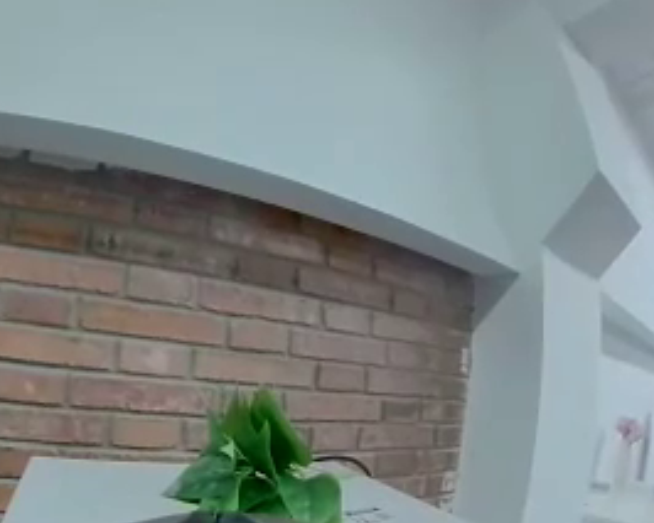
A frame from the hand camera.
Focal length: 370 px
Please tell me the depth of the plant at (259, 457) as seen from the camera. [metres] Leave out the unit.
0.262
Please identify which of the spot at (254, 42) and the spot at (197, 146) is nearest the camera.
spot at (197, 146)
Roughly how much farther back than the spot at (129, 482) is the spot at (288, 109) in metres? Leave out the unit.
0.285
